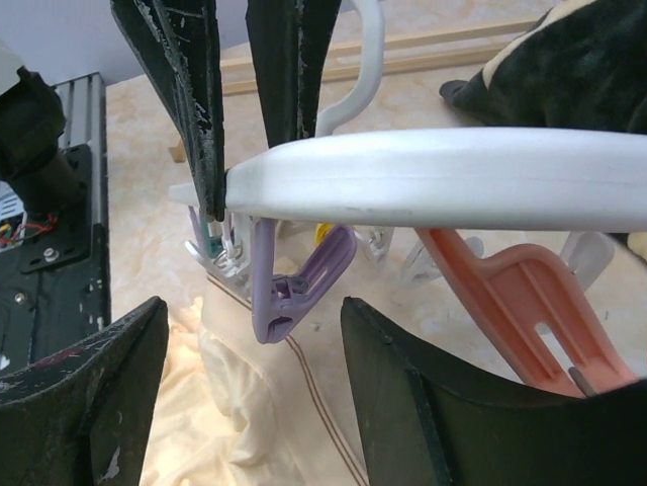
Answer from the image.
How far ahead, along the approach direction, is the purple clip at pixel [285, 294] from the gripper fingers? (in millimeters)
6 mm.
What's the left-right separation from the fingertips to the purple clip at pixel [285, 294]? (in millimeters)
10 mm right, more or less.
